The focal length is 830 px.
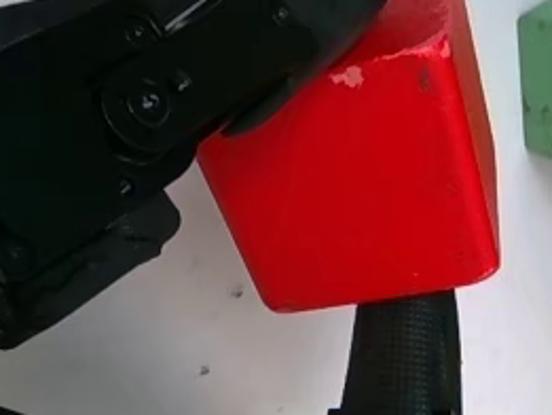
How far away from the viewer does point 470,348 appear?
307 mm

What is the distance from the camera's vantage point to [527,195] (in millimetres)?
291

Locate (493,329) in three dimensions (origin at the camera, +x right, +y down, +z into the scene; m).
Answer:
(0.082, 0.046, 0.310)

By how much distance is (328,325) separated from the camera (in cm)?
26.0

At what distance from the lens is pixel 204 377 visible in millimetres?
239

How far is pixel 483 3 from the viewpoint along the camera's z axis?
245 mm

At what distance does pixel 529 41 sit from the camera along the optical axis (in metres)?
0.255

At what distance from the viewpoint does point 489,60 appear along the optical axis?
25.5 cm

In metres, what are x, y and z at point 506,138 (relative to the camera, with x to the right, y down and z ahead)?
(0.074, -0.021, 0.273)

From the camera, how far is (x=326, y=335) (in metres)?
0.261

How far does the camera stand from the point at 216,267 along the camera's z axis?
227 millimetres
